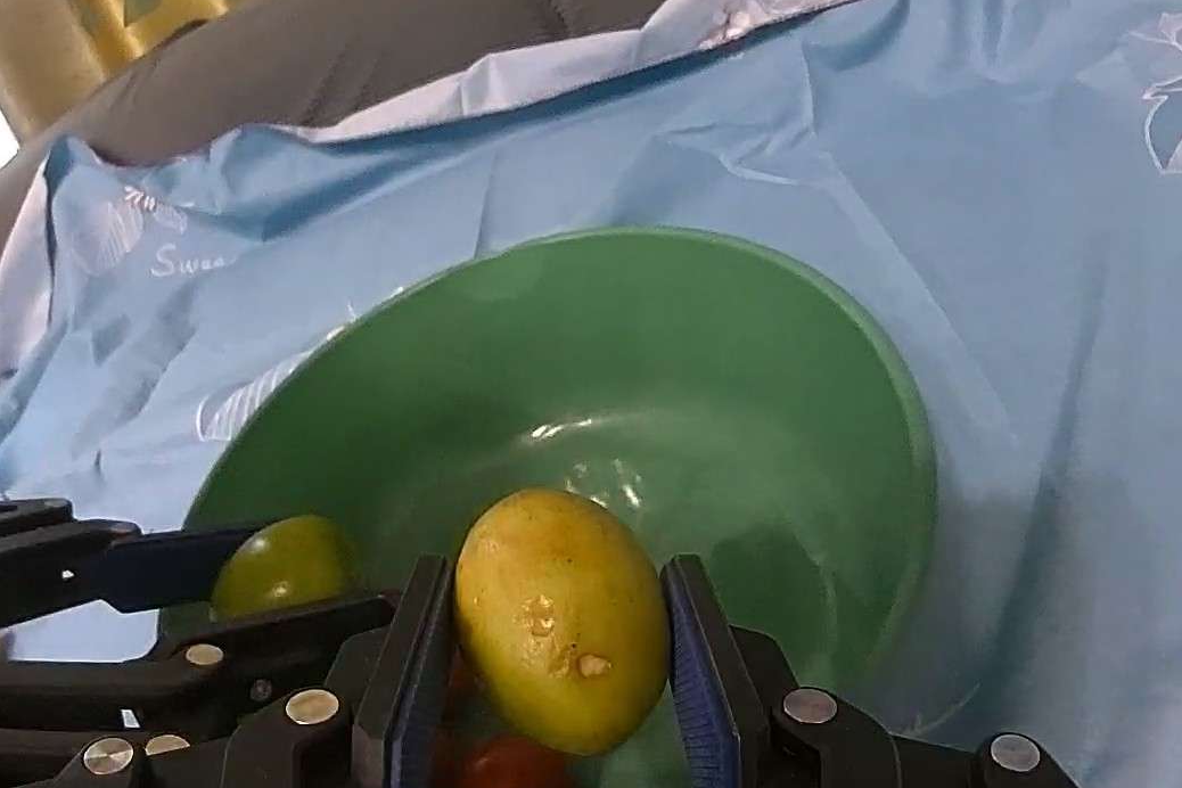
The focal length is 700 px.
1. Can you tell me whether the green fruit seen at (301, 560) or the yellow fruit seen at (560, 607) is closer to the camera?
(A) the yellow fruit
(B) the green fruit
A
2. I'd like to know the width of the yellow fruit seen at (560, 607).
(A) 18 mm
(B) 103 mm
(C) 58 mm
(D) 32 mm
D
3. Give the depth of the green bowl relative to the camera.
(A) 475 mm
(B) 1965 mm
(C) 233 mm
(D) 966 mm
C
